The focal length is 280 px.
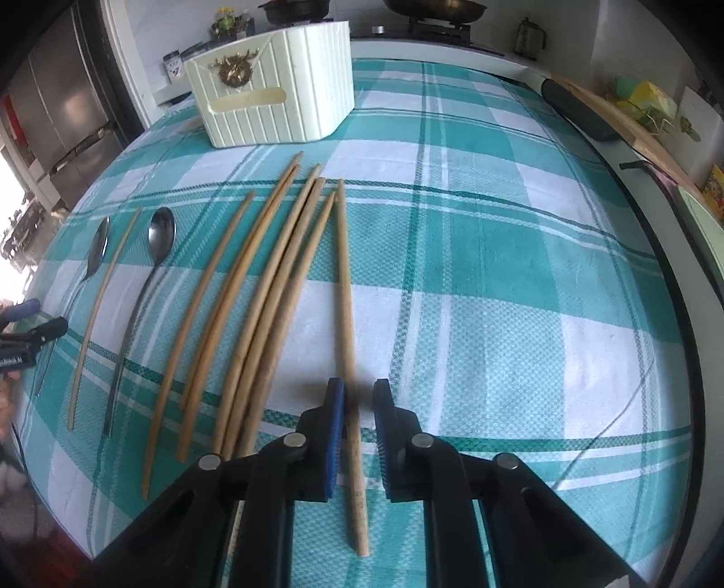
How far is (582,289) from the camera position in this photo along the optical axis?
5.68 inches

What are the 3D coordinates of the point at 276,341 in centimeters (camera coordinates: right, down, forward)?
(-4.1, 1.5, 14.0)

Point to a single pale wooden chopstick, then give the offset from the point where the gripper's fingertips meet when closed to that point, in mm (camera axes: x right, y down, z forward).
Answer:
(346, 317), offset (-6, -34, 17)

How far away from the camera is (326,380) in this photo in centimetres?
13.1

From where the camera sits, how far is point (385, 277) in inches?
6.17

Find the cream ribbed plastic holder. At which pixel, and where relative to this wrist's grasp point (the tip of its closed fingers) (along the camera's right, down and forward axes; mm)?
[272,109], offset (-83, -232, 77)

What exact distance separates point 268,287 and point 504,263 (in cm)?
14.6

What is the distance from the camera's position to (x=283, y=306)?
14.9cm

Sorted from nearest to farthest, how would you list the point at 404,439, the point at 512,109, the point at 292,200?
the point at 404,439 → the point at 292,200 → the point at 512,109

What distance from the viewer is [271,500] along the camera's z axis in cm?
5.1

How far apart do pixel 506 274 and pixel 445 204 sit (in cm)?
6.9

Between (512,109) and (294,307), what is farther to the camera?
(512,109)

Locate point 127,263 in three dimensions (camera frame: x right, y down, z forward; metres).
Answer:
(-0.204, -0.044, 0.183)

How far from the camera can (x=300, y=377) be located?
0.13m

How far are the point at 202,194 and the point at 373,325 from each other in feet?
0.67

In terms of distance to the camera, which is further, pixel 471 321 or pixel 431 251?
pixel 431 251

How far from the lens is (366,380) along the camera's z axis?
13.0cm

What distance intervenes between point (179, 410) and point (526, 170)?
13.26 inches

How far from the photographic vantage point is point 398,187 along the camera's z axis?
0.20 metres
